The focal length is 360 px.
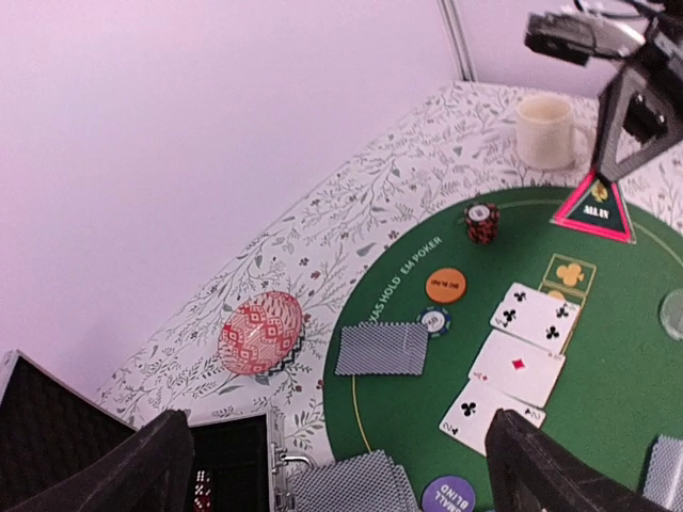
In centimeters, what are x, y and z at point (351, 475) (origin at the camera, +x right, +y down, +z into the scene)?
(1.2, 20.3, 28.7)

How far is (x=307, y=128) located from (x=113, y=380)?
0.579m

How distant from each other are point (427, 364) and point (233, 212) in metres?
0.411

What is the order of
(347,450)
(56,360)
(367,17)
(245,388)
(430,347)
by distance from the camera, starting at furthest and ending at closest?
(367,17), (56,360), (245,388), (430,347), (347,450)

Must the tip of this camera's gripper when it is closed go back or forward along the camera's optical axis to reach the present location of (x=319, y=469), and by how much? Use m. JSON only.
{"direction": "forward", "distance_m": 0.203}

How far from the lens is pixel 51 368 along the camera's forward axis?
1.538 ft

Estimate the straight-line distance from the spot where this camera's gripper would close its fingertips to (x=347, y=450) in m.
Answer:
0.278

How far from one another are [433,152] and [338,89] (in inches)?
8.45

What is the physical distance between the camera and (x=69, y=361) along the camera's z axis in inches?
19.26

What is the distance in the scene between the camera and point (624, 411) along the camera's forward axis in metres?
0.238

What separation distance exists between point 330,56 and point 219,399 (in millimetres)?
597

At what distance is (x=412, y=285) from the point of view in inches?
17.40

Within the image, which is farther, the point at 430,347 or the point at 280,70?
the point at 280,70

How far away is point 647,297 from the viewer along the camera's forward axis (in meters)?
0.293

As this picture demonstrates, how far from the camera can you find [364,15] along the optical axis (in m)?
0.610

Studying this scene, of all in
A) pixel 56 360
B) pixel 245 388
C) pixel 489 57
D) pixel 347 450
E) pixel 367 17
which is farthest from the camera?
pixel 489 57

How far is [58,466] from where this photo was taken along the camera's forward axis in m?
0.258

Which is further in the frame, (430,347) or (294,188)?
(294,188)

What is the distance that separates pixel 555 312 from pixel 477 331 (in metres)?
0.088

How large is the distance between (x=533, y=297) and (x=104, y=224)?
1.926 feet

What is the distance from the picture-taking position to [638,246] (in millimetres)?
335

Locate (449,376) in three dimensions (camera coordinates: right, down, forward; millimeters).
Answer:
(112, 127, 342)

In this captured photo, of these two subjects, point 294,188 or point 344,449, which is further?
point 294,188

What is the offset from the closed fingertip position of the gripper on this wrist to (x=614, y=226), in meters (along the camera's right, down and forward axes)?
(0.195, -0.069, 0.114)

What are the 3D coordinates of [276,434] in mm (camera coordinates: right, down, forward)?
(-66, 196, 350)

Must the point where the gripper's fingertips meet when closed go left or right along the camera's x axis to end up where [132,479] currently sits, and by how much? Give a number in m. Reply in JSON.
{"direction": "left", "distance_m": 0.046}

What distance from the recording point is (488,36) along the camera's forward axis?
706 millimetres
